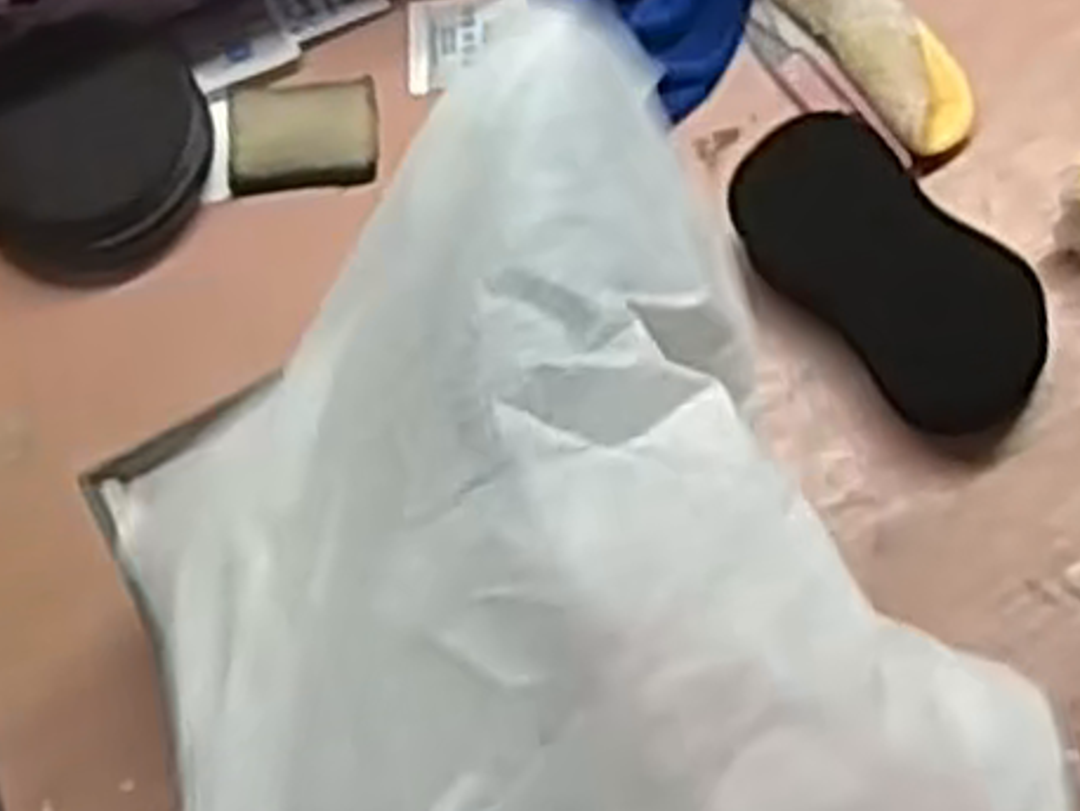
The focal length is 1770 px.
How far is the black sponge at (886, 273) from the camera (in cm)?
65.1
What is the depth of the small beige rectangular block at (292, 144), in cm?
70.1
